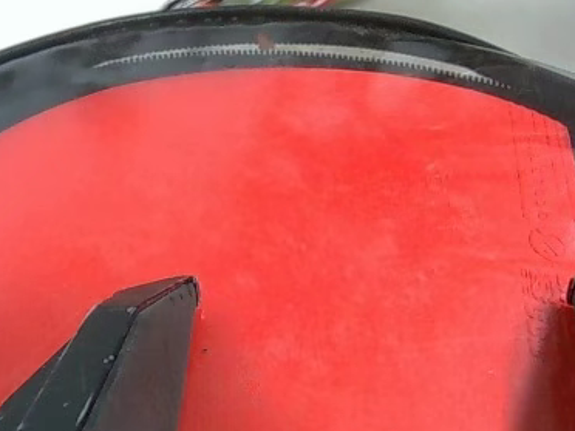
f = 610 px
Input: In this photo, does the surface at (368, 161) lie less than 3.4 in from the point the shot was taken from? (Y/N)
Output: N.
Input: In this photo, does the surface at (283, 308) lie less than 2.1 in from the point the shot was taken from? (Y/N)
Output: N.
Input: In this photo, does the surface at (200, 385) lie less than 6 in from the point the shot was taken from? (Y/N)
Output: Y.
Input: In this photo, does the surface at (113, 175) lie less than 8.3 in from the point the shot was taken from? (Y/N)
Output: Y.
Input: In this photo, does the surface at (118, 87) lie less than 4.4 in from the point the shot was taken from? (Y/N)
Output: N.
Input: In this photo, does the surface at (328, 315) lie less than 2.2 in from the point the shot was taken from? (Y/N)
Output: N.
